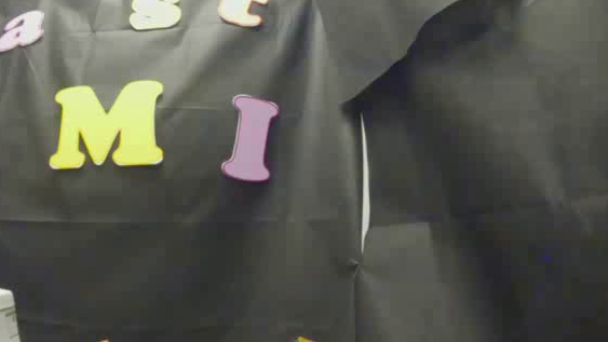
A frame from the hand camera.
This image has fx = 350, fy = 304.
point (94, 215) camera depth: 94.1 cm
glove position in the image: no glove visible
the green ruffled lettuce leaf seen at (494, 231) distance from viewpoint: no green ruffled lettuce leaf in this image
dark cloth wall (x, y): (178, 270)
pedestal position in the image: not visible
